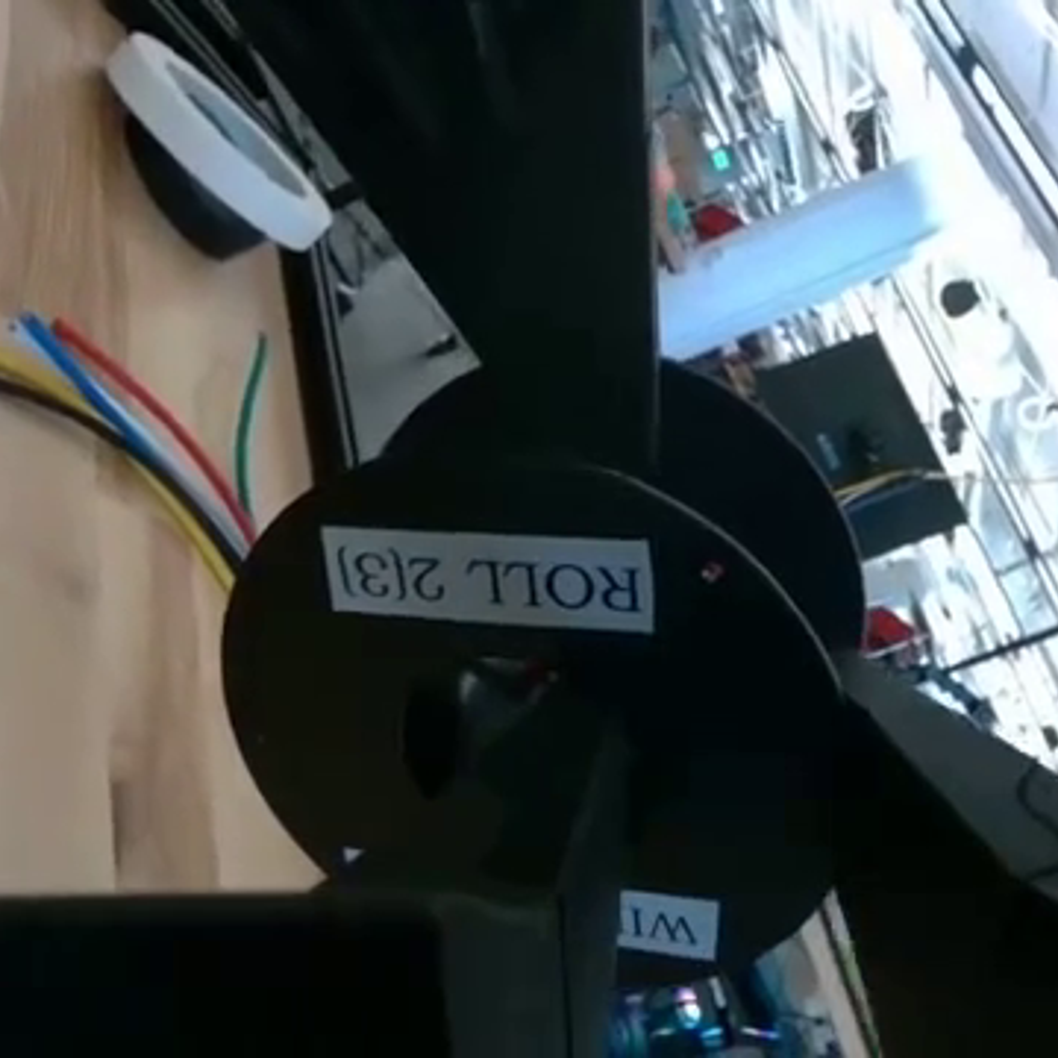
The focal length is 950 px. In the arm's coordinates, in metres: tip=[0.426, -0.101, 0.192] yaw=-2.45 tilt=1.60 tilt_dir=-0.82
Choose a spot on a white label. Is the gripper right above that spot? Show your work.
White label: pixel (492, 580)
Spot straight below the gripper: (729, 689)
Gap right in the image ≈ -0.025 m
Gap up in the image ≈ -0.010 m (as if seen from straight overhead; perspective puts the point's pixel above the landing spot)
Image right, in the arm's axes = (cos(yaw), sin(yaw)) = (cos(-2.45), sin(-2.45)) = (-0.770, -0.638)
Image up, in the arm's axes = (-sin(yaw), cos(yaw)) = (0.638, -0.770)
Move = gap right × image right + gap up × image up = -0.025 × (-0.770, -0.638) + (-0.010) × (0.638, -0.770) = (0.013, 0.024) m
Goal = tip + move = (0.426, -0.101) + (0.013, 0.024) = (0.439, -0.077) m
Distance to move = √(0.013² + 0.024²) = 0.027 m
Lined up (within 0.02 m)? 0.027 ≥ 0.02, so no
